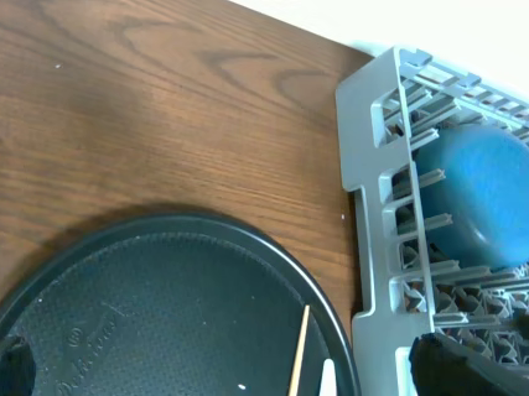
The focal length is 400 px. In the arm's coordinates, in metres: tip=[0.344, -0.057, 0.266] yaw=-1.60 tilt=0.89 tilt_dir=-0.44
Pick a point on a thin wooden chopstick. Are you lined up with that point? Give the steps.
Thin wooden chopstick: pixel (305, 317)
Where the gripper would land if lowered straight down: (73, 352)
Error right in the image ~ 0.228 m
Error up in the image ~ 0.039 m
Image right, in the arm's axes = (cos(yaw), sin(yaw)) = (cos(-1.60), sin(-1.60)) = (-0.029, -1.000)
Image up, in the arm's axes = (-sin(yaw), cos(yaw)) = (1.000, -0.029)
Move = error right * image right + error up * image up = 0.228 * (-0.029, -1.000) + 0.039 * (1.000, -0.029) = (0.032, -0.229) m
Goal = tip + move = (0.344, -0.057) + (0.032, -0.229) = (0.376, -0.286) m
Length of the move = sqrt(0.032**2 + (-0.229)**2) = 0.231 m
Lined up (within 0.02 m)? 0.231 >= 0.02, so no
